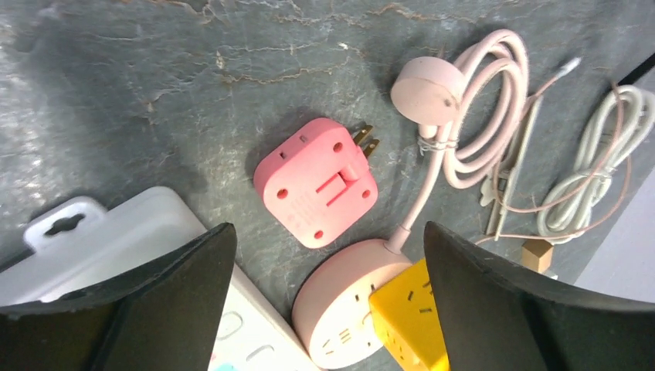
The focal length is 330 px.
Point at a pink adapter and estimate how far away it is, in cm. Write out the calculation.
Position in the image: (317, 192)
Edge pixels: (277, 217), (359, 147)
Apparent size = sqrt((359 - 277)**2 + (217 - 147)**2) = 108 px
Actual size ~ 5.6 cm
Depth = focal length * actual size / apparent size = 330 * 5.6 / 108 = 17.1 cm
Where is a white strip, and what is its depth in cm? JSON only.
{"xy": [132, 233], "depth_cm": 12.2}
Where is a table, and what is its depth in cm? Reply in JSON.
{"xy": [154, 93], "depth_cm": 12.9}
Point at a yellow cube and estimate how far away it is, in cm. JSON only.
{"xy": [405, 325], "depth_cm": 20.6}
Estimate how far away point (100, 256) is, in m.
0.119
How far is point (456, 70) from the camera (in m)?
0.165
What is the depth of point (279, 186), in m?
0.161
